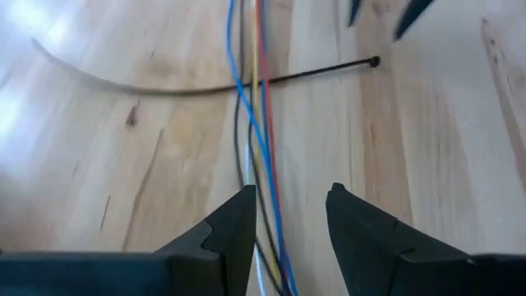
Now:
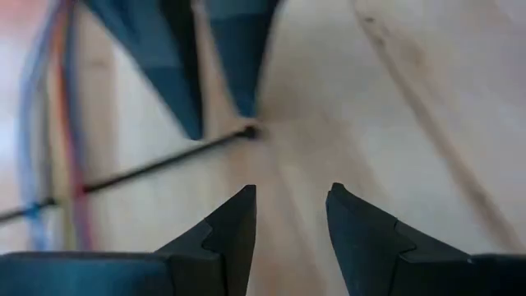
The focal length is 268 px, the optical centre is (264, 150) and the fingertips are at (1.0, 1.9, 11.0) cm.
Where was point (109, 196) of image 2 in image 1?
[283, 89]
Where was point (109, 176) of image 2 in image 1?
[284, 75]
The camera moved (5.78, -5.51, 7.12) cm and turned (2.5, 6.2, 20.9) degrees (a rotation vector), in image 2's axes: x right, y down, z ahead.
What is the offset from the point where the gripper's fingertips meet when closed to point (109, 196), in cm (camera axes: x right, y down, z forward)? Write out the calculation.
In image 1: (283, 89)
Lens distortion: small
Without the rotation = (283, 89) rotated by (-2.5, -6.2, -20.9) degrees = (234, 103)
Disparity in x = 234 - 109 = 125 px
Pixels from centre = 234 - 264 = -30 px
Depth = (focal length × move right - pixels from centre × move ahead) / disparity = (268 × 5.78 - (-30) × 7.12) / 125 = (1549.04 - (-213.6)) / 125 = 1762.64 / 125 = 14.1 cm
Right of the camera ≈ -8.3 cm
Down from the camera ≈ 2.5 cm
From the fingertips = (right, down, depth) - fingertips = (-8.3, 2.5, 14.1) - (1.0, 1.9, 11.0) = (-9.3, 0.6, 3.1) cm
If I closed now, would that point be between the fingertips? no
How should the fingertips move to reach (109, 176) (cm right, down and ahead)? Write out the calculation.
In image 1: (284, 75)
Lens distortion: small
Without the rotation = (284, 75) rotated by (-2.5, -6.2, -20.9) degrees = (230, 90)
Disparity in x = 230 - 109 = 121 px
Pixels from centre = 230 - 264 = -34 px
Depth = (focal length × move right - pixels from centre × move ahead) / disparity = (268 × 5.78 - (-34) × 7.12) / 121 = (1549.04 - (-242.08)) / 121 = 1791.12 / 121 = 14.8 cm
Right of the camera = (x - centre x) × depth / focal length = (109 - 264) × 14.8 / 268 = -8.6 cm
Down from the camera = (y - centre y) × depth / focal length = (176 - 150) × 14.8 / 268 = 1.4 cm
From the fingertips = (right, down, depth) - fingertips = (-8.6, 1.4, 14.8) - (1.0, 1.9, 11.0) = (-9.6, -0.5, 3.8) cm
If I closed now, would that point be between the fingertips? no
